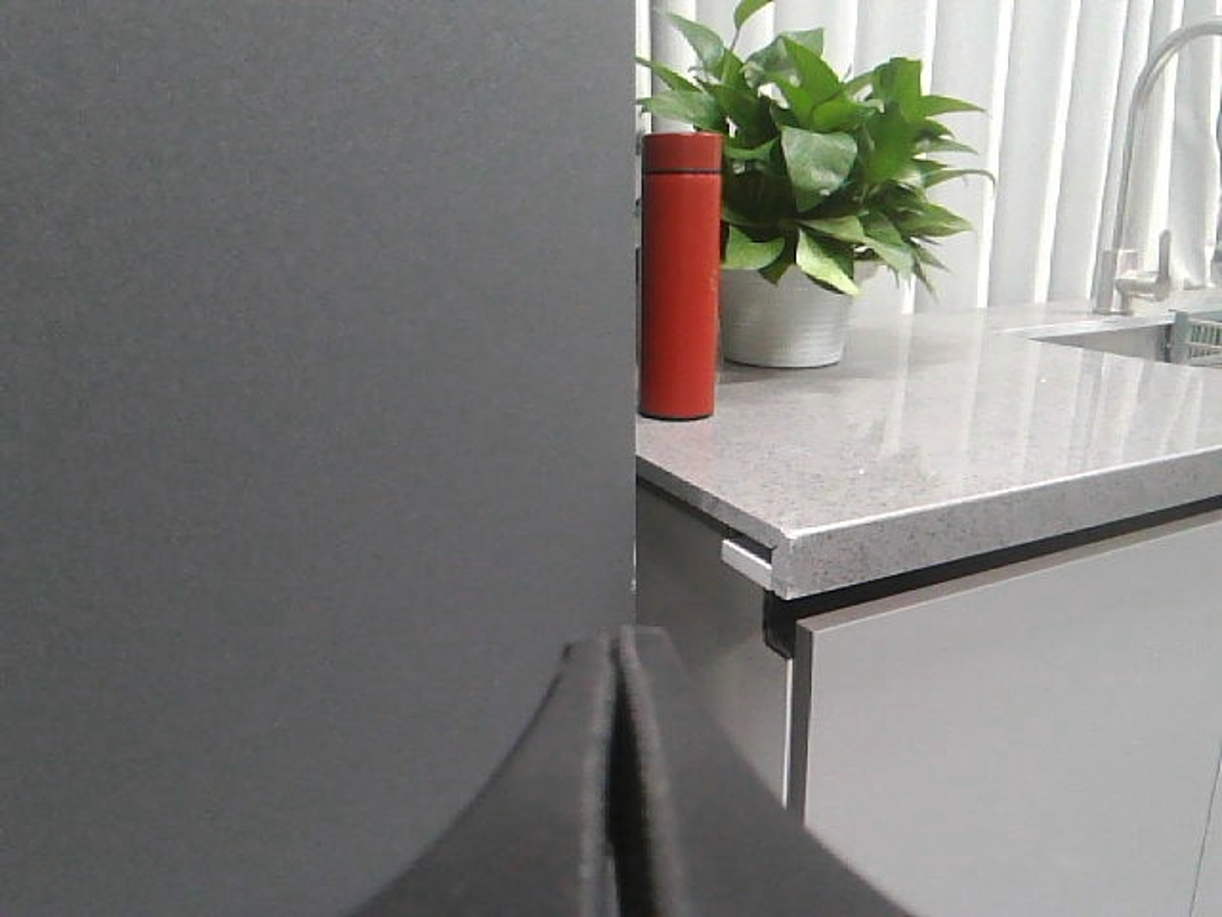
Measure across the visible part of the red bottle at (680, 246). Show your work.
Real span ≈ 23.0 cm
Opposite edges: (679, 419), (682, 132)
Apparent span = √((682 − 679)² + (419 − 132)²) = 287 px
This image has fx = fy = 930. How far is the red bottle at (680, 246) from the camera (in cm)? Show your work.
Depth = focal length × real span ÷ apparent span = 930 × 23.0 ÷ 287 = 74.5 cm
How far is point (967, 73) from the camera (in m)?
1.392
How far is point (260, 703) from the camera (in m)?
0.385
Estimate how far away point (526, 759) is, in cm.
8.3
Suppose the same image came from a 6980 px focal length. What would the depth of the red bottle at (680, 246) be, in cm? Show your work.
Depth = focal length × real span ÷ apparent span = 6980 × 23.0 ÷ 287 = 559.4 cm
